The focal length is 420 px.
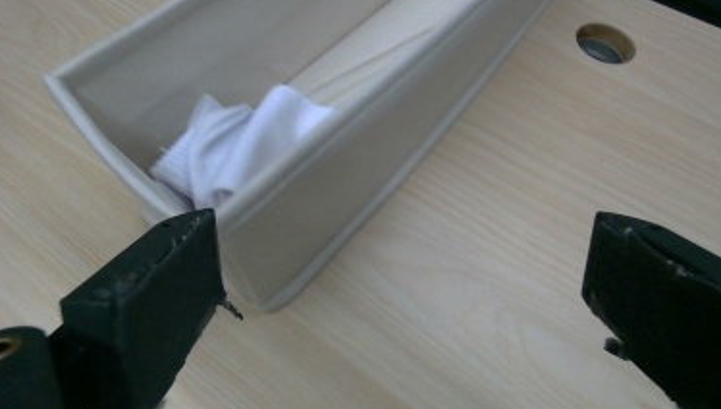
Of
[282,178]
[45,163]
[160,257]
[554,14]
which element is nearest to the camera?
[160,257]

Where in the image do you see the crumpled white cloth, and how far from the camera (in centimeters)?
(241,139), 19.7 centimeters

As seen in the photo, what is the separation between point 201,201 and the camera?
0.603 ft

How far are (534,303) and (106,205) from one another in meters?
0.26

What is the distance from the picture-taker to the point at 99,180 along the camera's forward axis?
0.26 m

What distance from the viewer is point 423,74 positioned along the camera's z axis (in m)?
0.20

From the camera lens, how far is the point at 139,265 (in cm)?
6.7

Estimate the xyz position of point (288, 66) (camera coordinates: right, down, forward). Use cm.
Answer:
(-4.9, -9.3, 28.2)

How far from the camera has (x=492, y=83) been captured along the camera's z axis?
1.032 ft

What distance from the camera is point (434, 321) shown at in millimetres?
228

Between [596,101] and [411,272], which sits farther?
[596,101]

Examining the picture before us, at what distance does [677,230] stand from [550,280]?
0.10 metres

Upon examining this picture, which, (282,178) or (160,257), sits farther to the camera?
(282,178)

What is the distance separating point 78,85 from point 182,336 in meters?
0.15

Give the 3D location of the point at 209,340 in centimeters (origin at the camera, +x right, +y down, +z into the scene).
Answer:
(-7.8, 7.0, 21.7)

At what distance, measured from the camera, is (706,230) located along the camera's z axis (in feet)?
0.86

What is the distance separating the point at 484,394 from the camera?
211mm

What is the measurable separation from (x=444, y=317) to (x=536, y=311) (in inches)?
2.08
